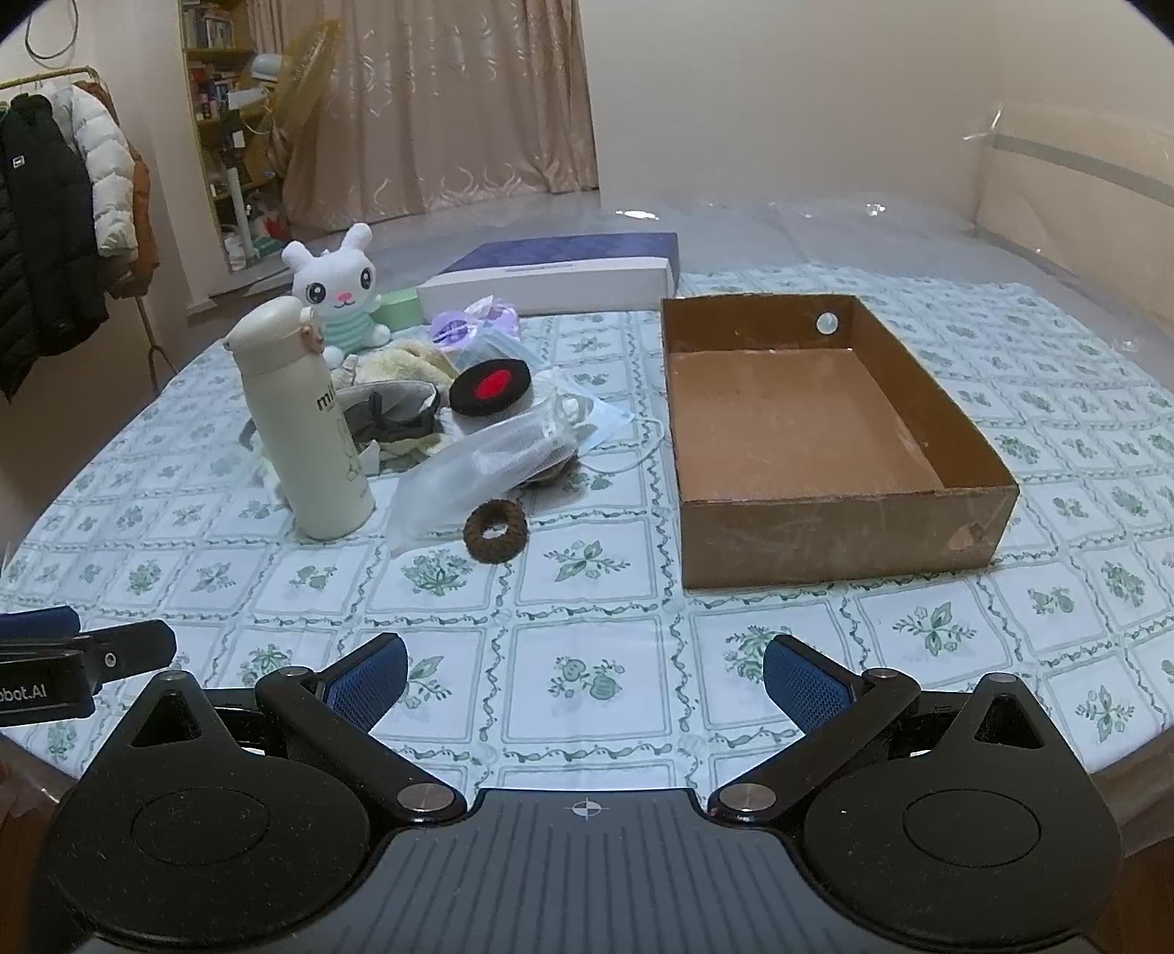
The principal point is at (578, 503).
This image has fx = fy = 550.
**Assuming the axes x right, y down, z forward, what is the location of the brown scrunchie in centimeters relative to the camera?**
(-6.3, 1.6, 38.5)

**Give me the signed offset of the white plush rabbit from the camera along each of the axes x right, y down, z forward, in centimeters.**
(-32.4, -27.7, 62.7)

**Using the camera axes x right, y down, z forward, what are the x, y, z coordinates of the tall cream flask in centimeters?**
(-19.2, -5.6, 34.7)

